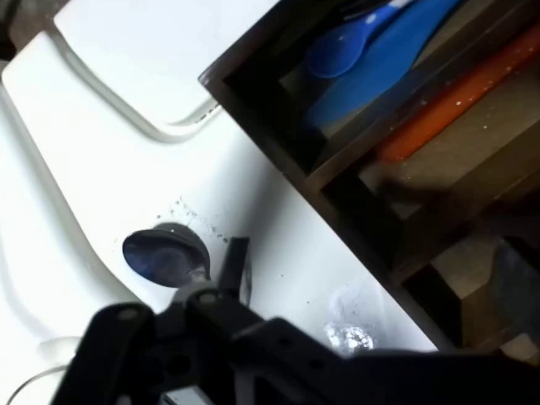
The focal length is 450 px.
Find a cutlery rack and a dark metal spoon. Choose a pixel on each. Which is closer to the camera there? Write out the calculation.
Cutlery rack: pixel (305, 184), depth ≈ 22.2 cm
Dark metal spoon: pixel (165, 255), depth ≈ 27.2 cm
Depths: 22.2 < 27.2
Answer: cutlery rack
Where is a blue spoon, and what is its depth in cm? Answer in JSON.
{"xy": [338, 53], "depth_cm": 23.2}
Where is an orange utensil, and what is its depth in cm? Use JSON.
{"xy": [459, 105], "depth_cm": 24.7}
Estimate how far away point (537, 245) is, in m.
0.282
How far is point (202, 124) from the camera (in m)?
0.271
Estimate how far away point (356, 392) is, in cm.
7.5
